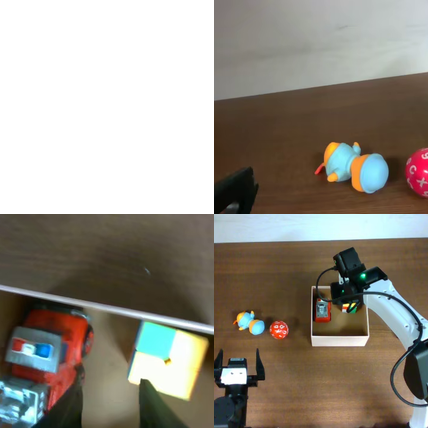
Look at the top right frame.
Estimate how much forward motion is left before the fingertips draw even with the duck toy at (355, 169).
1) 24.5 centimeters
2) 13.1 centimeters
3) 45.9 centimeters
2)
